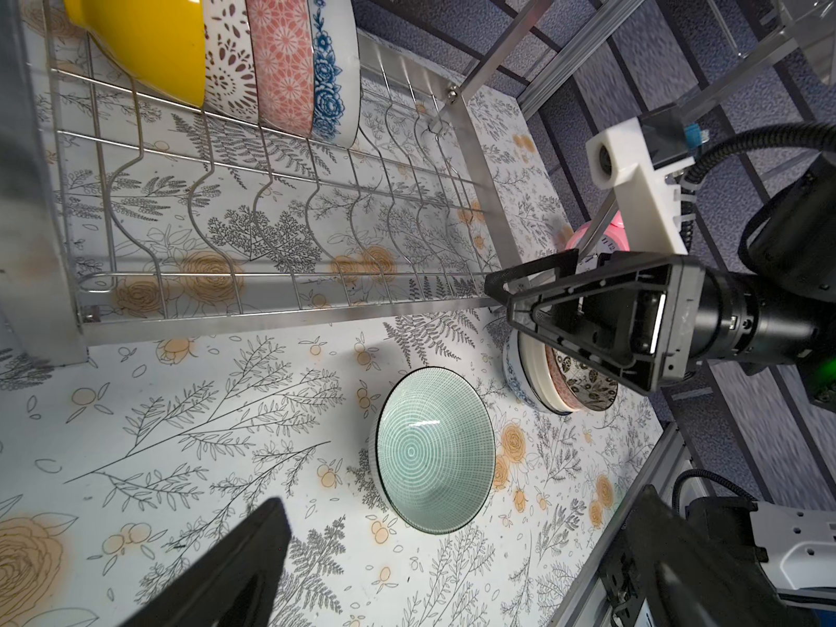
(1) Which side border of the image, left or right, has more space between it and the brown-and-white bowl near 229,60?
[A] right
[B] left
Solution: [A]
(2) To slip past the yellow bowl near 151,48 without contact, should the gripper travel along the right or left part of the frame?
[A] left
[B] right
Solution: [B]
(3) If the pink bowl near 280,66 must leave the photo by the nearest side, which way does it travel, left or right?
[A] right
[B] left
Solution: [B]
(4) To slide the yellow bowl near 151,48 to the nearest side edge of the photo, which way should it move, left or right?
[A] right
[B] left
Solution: [B]
